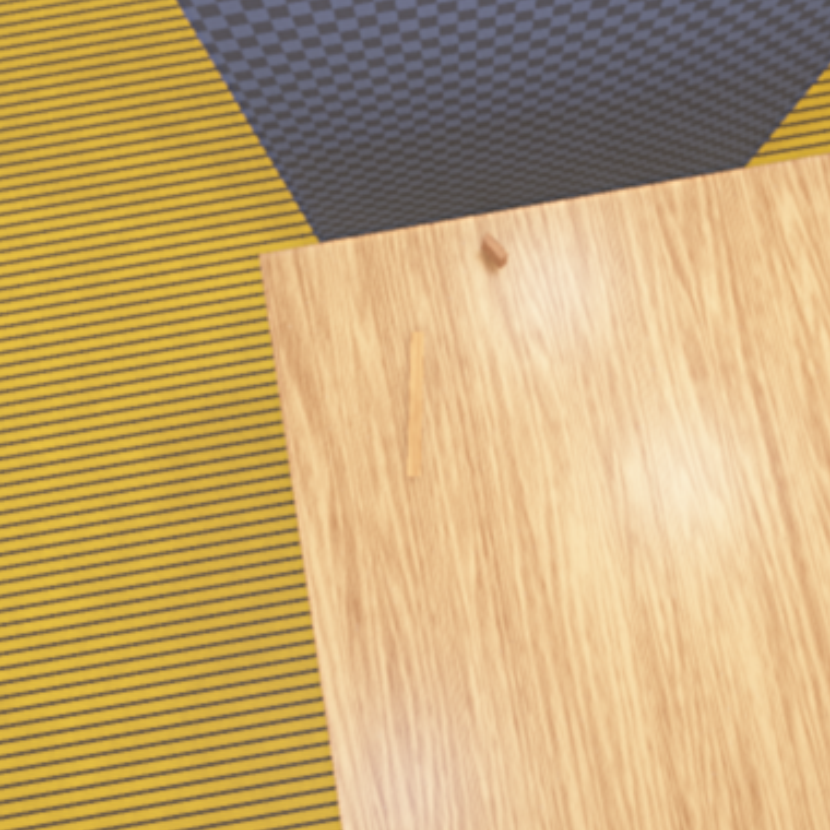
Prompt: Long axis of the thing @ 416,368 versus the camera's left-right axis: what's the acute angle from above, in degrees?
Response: ~89°

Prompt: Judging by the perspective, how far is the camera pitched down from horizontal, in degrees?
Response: ~83°

